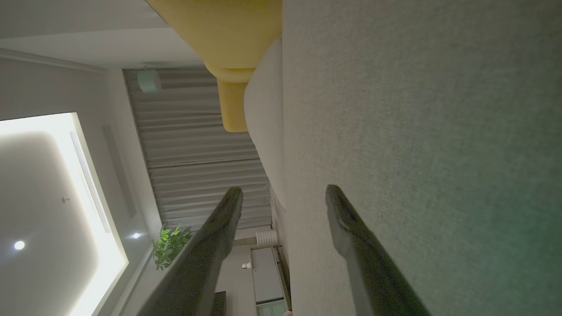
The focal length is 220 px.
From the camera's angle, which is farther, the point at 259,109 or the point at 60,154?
the point at 60,154

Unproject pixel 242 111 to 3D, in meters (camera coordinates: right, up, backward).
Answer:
(-0.495, 0.817, -2.769)

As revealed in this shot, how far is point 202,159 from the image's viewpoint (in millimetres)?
3871

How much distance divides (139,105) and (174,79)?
723mm

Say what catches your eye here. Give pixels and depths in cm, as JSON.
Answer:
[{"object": "plant", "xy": [169, 245], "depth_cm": 333.6}]

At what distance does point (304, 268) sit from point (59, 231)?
124.91 inches

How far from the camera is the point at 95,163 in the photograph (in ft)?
9.421

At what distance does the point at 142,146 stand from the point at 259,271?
9.284ft

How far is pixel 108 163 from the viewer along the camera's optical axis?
3.159 meters

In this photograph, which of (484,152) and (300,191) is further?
(300,191)

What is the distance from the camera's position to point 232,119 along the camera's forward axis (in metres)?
2.845

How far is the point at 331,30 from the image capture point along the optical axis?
17.4cm

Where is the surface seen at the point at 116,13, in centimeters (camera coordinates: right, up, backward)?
(-113.5, 111.2, -141.6)

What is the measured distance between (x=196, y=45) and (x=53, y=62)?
2.495 metres

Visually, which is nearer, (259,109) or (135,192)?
(259,109)

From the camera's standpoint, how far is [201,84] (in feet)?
11.395

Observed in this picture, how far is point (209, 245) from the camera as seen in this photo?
74 millimetres

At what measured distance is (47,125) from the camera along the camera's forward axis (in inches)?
86.77
